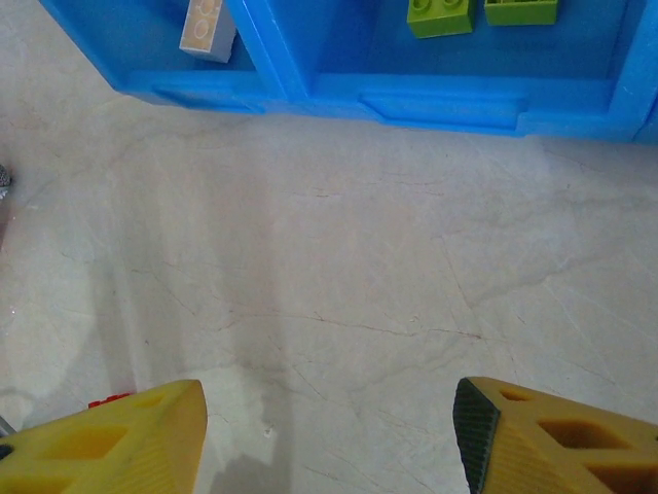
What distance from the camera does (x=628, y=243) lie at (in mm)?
186

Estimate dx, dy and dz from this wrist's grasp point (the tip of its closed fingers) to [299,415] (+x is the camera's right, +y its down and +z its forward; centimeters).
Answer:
(-1.8, 7.6, 17.6)

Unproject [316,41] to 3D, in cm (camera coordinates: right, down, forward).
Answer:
(-0.4, -10.2, 19.8)

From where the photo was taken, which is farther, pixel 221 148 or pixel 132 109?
pixel 132 109

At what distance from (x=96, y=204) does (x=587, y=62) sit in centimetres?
39.5

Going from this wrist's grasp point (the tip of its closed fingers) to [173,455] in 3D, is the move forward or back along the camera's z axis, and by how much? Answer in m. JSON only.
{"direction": "back", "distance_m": 0.017}

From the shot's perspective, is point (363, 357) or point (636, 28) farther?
point (363, 357)

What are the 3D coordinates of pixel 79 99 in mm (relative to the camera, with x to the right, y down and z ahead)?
(-244, -148, 399)

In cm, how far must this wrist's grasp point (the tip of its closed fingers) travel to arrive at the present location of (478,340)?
14.9

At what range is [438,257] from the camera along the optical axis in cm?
22.7

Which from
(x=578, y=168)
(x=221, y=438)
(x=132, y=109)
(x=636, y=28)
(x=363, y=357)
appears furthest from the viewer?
(x=132, y=109)

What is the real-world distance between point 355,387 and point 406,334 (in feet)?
0.16

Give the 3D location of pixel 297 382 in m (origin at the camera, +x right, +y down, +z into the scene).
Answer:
(-0.018, 0.090, 0.270)

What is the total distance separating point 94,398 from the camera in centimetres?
37.7

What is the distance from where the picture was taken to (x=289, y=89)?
0.668 feet

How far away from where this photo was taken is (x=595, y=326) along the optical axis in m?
0.19

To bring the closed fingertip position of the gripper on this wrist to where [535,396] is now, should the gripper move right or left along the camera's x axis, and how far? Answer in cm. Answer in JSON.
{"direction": "right", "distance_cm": 4.0}

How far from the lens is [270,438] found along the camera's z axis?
28.0 cm

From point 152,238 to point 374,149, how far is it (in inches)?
8.16

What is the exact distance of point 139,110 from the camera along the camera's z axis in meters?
0.35

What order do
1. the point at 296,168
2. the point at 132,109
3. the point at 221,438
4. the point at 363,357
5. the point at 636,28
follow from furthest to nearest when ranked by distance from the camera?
the point at 132,109
the point at 221,438
the point at 296,168
the point at 363,357
the point at 636,28

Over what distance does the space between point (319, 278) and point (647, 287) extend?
17.1 centimetres

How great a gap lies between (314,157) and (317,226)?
0.151ft

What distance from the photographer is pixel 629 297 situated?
185 mm

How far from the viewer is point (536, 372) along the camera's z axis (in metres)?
0.20

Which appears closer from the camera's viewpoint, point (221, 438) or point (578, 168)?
point (578, 168)
